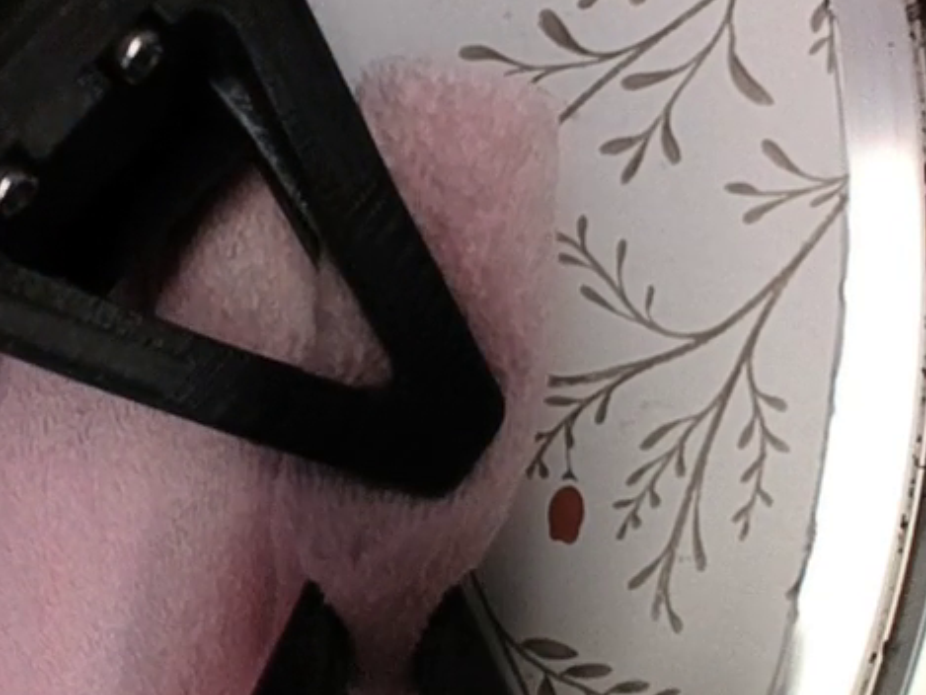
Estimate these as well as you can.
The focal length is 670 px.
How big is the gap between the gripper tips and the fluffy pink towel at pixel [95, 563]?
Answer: 0.058 m
